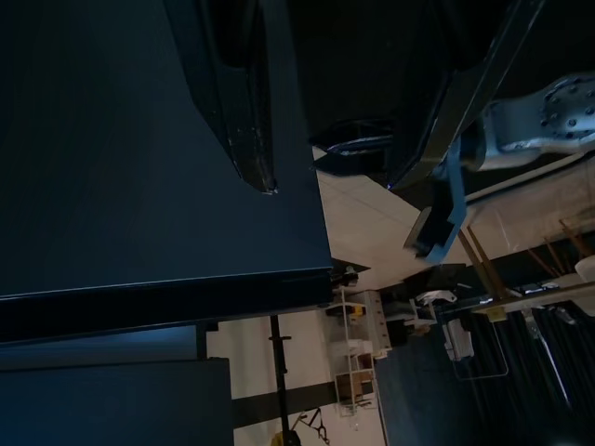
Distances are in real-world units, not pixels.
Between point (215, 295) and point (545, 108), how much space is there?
333 millimetres

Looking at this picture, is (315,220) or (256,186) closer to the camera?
(256,186)

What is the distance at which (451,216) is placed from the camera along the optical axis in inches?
12.19

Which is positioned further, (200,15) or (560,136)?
(560,136)

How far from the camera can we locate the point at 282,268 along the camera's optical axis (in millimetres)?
349

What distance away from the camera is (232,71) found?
6.8 cm

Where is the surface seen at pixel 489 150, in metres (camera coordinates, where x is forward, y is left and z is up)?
(0.324, -0.173, 0.073)

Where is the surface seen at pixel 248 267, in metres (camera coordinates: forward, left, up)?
(0.344, 0.041, -0.032)

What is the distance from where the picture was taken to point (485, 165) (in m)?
0.336

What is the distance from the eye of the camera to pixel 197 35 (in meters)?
0.064

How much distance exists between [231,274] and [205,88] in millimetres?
279

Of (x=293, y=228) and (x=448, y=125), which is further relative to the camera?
(x=293, y=228)

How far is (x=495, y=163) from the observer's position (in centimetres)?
33.4

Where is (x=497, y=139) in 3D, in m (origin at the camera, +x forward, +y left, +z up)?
(0.324, -0.180, 0.082)

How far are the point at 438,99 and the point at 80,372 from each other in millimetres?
601

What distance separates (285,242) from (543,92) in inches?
10.36

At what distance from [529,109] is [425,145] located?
30.1 cm

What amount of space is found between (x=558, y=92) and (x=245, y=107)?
1.142 ft

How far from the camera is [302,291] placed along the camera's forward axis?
36.0cm

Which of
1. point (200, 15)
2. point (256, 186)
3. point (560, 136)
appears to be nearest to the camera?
point (200, 15)

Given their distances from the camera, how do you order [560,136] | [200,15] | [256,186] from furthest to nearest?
[560,136], [256,186], [200,15]

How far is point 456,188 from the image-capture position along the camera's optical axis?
0.312 meters

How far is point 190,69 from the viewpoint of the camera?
0.227 feet
